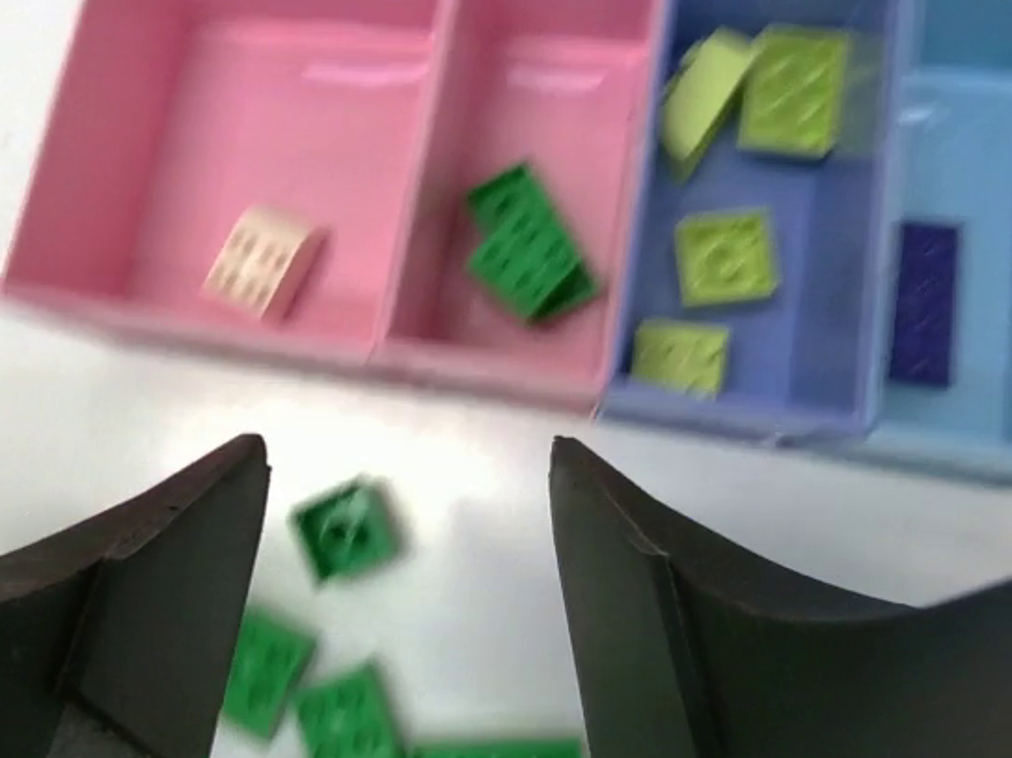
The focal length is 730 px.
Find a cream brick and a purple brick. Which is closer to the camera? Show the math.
Cream brick: at (265, 263), depth ≈ 30.1 cm
Purple brick: at (927, 302), depth ≈ 26.6 cm
Compare the depths: 26.6 < 30.1
Answer: purple brick
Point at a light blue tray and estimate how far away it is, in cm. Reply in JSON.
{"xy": [958, 144], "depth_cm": 28.4}
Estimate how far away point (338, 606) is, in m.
0.294
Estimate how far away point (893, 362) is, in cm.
26.4
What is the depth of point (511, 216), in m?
0.295
